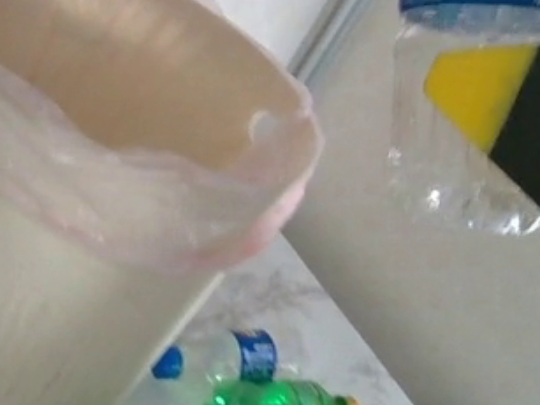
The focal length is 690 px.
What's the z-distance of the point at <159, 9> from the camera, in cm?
That's 54.1 centimetres.
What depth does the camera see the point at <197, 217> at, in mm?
340 millimetres or so.
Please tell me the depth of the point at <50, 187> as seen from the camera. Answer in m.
It's 0.325 metres away.
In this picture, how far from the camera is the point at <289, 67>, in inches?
The point at <289, 67> sits about 37.2 inches away.
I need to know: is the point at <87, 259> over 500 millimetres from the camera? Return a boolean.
false
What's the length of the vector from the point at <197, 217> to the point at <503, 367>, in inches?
22.5 inches
